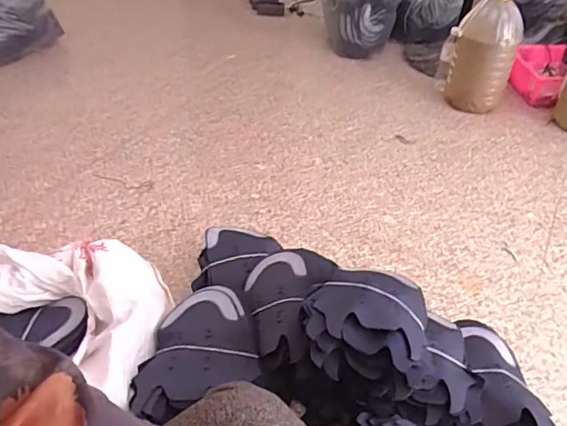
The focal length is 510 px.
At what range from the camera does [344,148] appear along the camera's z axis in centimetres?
146.6

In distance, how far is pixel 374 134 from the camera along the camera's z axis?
5.007 feet

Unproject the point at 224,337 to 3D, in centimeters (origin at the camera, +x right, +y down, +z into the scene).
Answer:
(-10.3, 21.7, 88.9)

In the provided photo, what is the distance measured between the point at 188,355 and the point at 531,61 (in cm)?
157.9

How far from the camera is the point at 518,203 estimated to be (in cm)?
134.1

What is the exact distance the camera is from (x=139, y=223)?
126.1 centimetres

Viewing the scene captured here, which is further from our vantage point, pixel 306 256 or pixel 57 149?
pixel 57 149

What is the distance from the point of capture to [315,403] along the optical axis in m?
0.815

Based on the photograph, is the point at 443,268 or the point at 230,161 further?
the point at 230,161

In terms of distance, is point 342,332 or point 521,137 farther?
point 521,137

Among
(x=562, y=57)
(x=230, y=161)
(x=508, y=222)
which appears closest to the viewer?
(x=508, y=222)

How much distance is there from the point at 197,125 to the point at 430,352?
3.319ft

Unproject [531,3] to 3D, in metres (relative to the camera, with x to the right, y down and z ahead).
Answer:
(0.874, -0.737, 1.787)

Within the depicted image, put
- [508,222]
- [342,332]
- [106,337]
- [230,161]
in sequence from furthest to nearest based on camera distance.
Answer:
[230,161] > [508,222] > [106,337] > [342,332]

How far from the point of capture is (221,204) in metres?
1.280

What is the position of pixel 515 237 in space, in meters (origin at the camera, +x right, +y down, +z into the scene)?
(0.576, 0.061, 1.247)

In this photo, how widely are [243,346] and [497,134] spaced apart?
1.089 metres

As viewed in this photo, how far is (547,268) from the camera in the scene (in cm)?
117.6

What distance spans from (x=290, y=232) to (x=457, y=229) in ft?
1.373

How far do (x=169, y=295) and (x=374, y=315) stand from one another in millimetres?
460

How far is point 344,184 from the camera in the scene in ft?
4.496

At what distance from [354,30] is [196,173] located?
0.785m

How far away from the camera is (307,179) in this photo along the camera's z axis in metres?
1.375
